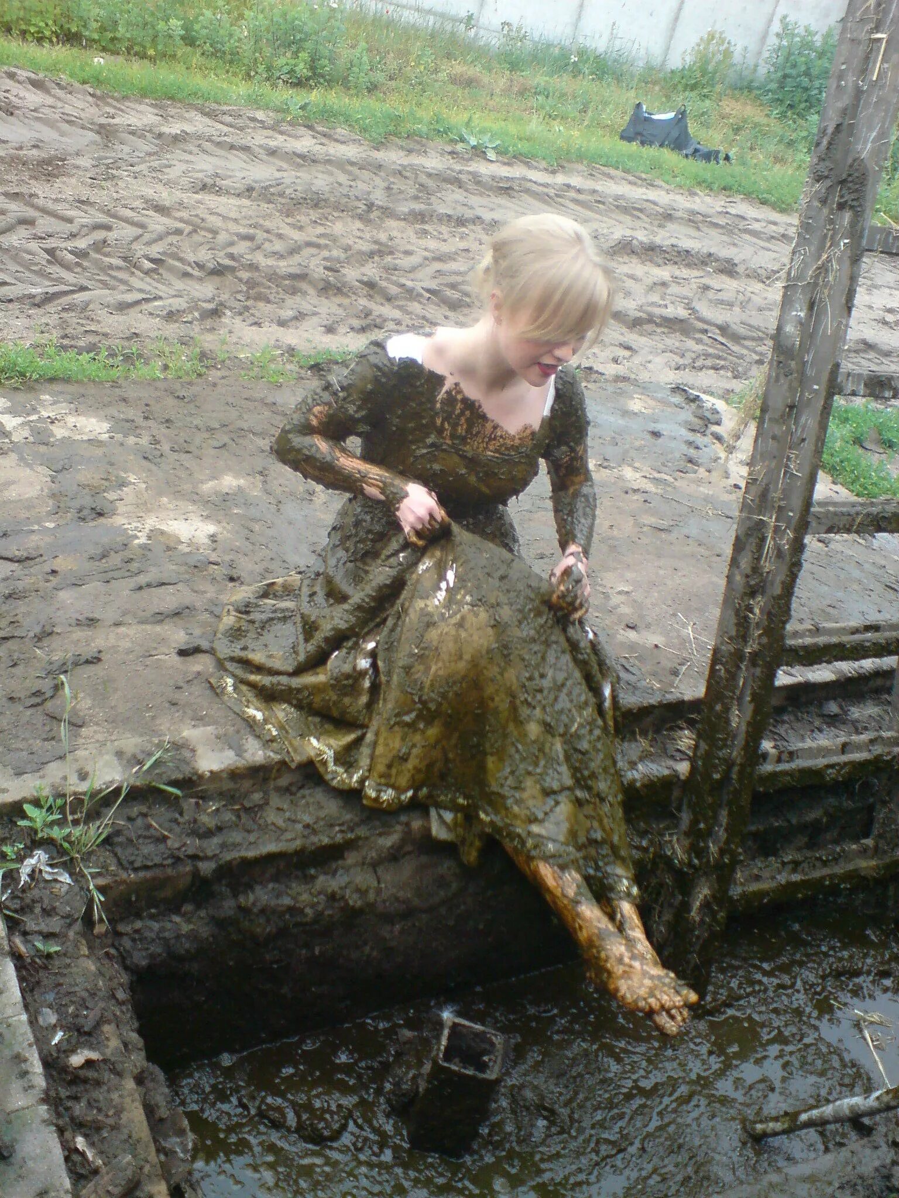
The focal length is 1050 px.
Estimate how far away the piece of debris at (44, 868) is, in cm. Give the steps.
Edges: (19, 882), (73, 882)
True size ≈ 13.4 cm
Size in the image = 73 − 19 = 54 px
Depth = focal length × true size ÷ size in the image = 1050 × 13.4 ÷ 54 = 260.6 cm
